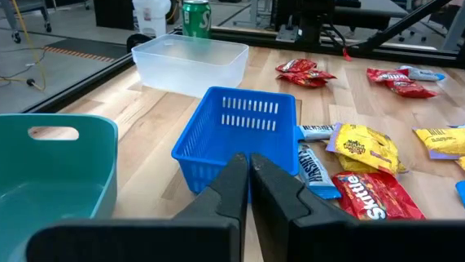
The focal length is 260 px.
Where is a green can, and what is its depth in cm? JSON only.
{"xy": [195, 8], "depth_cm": 55.8}
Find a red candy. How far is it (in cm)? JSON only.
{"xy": [410, 90], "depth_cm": 46.7}
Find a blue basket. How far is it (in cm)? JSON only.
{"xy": [243, 120], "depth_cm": 36.3}
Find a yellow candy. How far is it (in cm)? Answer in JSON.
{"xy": [449, 140], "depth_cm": 33.0}
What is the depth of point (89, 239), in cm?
3.5
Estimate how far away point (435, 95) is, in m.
0.468
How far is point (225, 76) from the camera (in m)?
0.416
